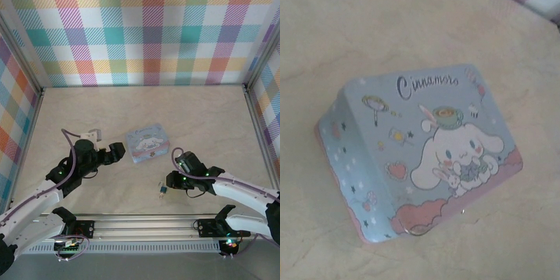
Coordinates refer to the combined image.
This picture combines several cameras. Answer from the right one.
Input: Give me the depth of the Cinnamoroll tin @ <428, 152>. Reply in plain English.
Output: Maybe 0.253 m.
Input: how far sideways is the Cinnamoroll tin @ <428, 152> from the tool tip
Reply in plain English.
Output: Around 0.004 m right.
